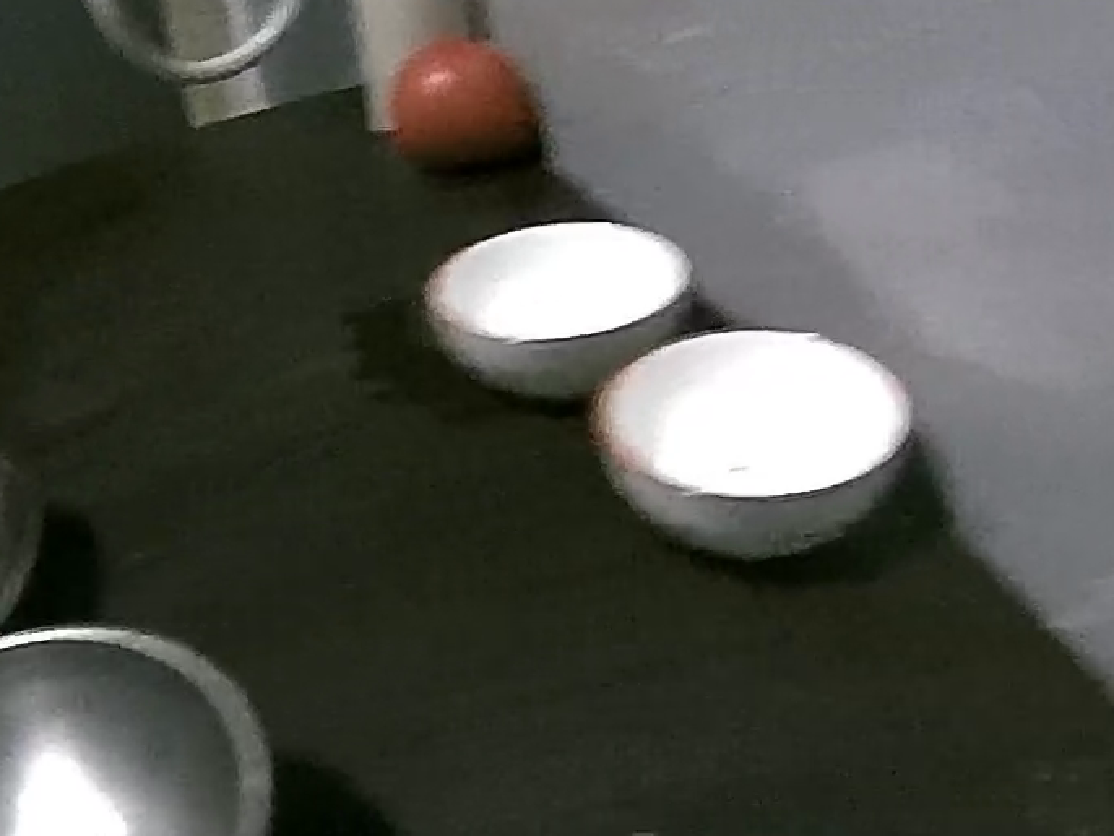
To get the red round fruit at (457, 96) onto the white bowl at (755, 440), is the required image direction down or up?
down
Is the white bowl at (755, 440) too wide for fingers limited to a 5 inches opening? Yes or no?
no
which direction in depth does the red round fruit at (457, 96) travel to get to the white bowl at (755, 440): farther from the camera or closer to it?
closer
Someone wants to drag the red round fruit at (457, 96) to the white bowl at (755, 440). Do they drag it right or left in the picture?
right
